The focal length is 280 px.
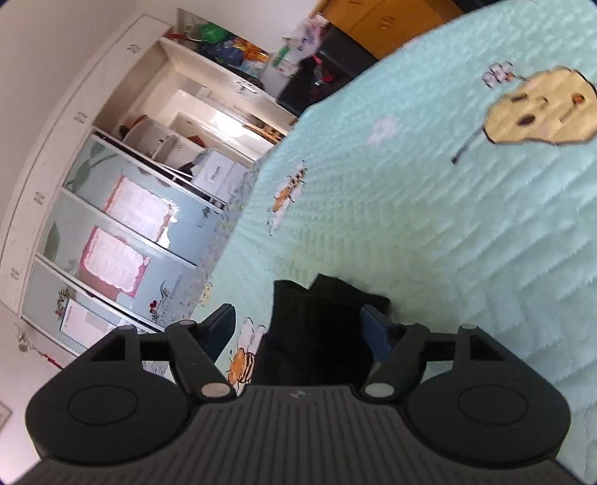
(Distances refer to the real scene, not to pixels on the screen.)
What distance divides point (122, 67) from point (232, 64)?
1.085 metres

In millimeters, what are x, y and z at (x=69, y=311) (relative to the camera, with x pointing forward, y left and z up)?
(1866, 2163, -633)

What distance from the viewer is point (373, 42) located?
0.886 metres

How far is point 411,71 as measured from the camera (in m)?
0.272

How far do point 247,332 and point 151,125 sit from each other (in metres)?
2.771

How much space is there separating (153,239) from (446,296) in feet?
7.988

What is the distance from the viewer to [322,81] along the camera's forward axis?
1.330 meters

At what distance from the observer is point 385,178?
232 mm

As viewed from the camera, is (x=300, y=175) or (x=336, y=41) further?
(x=336, y=41)

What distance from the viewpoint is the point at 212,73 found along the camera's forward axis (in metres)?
2.207

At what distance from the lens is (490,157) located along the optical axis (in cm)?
13.2

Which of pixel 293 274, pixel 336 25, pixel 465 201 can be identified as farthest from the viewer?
pixel 336 25

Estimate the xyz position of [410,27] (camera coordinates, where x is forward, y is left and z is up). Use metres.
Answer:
(0.711, -0.392, 0.775)

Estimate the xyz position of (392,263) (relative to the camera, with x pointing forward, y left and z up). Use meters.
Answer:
(0.174, -0.060, -0.013)

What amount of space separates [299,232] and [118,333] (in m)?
0.293

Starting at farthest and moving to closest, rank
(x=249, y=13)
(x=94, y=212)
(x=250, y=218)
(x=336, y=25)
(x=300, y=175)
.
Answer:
1. (x=94, y=212)
2. (x=249, y=13)
3. (x=336, y=25)
4. (x=250, y=218)
5. (x=300, y=175)

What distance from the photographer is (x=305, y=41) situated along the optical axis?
57.43 inches

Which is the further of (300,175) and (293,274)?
(300,175)

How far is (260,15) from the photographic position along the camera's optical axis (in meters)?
1.495

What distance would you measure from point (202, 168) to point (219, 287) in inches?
73.21

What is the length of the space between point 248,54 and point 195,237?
67.90 inches

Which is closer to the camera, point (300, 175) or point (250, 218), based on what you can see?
point (300, 175)

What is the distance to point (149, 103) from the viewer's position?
2.454 meters
